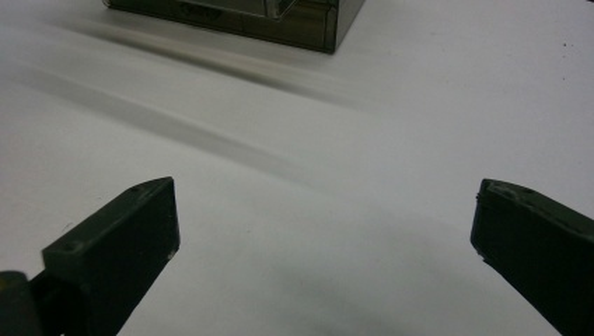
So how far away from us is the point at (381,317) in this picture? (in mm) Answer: ~123 mm.
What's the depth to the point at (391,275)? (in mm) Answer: ~134 mm.
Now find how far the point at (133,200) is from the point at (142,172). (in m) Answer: ~0.112 m.
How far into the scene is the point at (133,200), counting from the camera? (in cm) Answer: ~7.0 cm.
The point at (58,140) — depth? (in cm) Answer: ~18.6 cm.
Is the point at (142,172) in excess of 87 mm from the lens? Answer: Yep.
